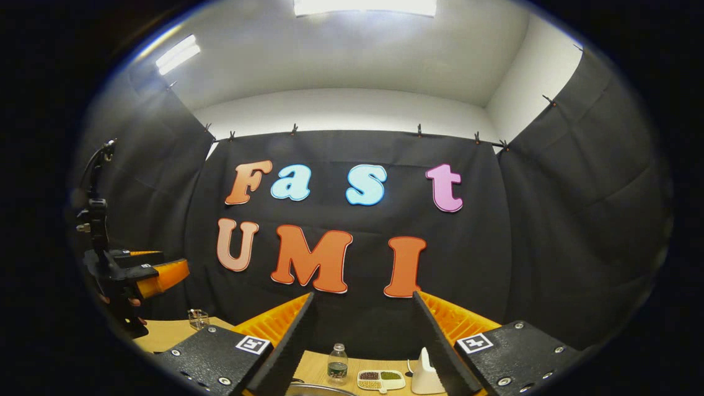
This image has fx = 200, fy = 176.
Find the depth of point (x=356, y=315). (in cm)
68.4 cm.
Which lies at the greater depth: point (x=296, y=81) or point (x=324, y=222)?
Point (x=296, y=81).
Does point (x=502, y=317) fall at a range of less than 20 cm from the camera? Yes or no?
No.
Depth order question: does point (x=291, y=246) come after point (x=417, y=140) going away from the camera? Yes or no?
No.
